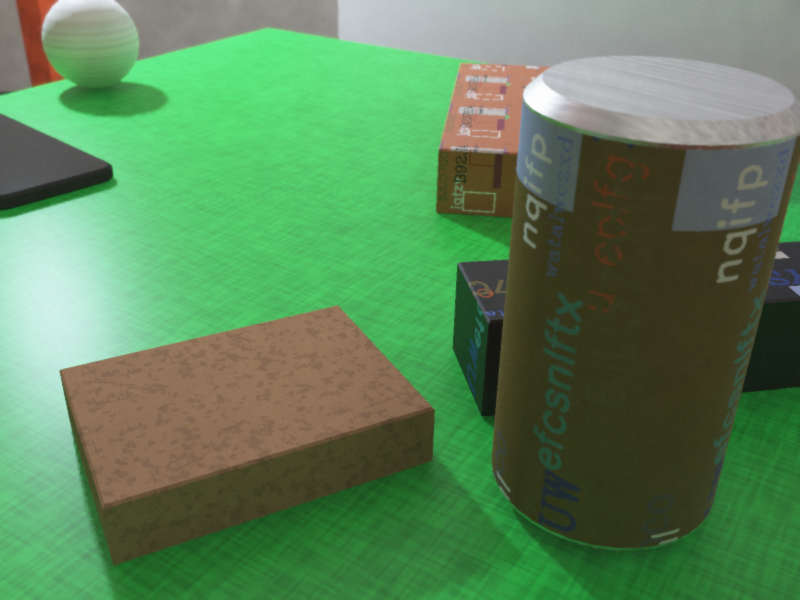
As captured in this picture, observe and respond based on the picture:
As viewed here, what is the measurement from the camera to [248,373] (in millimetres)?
274

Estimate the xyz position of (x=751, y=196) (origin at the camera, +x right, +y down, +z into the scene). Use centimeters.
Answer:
(7.6, -2.2, 18.7)

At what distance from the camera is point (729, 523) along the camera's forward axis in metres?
0.249

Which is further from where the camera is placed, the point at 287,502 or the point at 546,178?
the point at 287,502

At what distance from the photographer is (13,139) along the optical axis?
51.1 centimetres

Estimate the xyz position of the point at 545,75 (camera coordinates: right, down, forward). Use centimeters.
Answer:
(3.6, -5.5, 21.1)

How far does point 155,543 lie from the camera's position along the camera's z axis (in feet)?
0.764

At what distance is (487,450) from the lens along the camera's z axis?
0.906 ft

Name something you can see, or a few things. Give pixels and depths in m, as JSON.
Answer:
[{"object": "can", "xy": [635, 290], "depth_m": 0.196}]

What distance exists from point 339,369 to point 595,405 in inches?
3.67

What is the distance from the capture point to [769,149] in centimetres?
18.3

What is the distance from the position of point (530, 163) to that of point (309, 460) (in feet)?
0.345

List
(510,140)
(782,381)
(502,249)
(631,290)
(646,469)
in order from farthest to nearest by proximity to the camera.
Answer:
(510,140) > (502,249) > (782,381) > (646,469) > (631,290)

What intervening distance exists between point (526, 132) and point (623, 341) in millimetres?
55

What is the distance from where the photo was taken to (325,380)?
0.272m

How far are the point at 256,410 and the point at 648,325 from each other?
11.9cm

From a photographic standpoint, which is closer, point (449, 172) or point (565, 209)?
point (565, 209)

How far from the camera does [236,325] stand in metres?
0.342
